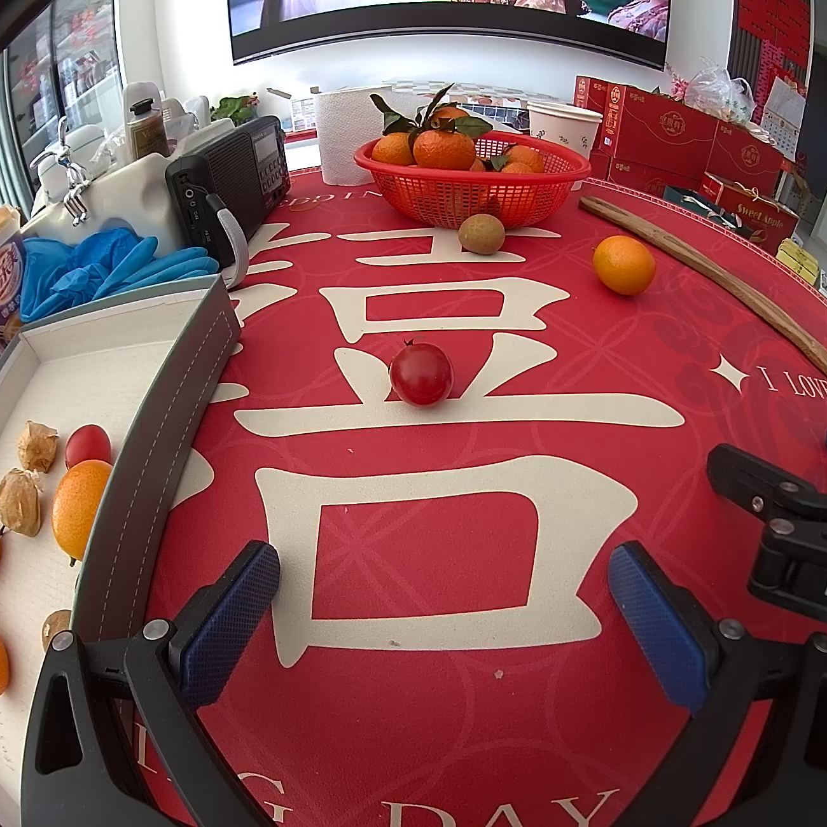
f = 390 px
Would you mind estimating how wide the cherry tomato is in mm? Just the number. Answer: 22
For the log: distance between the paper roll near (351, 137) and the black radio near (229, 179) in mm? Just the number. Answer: 138
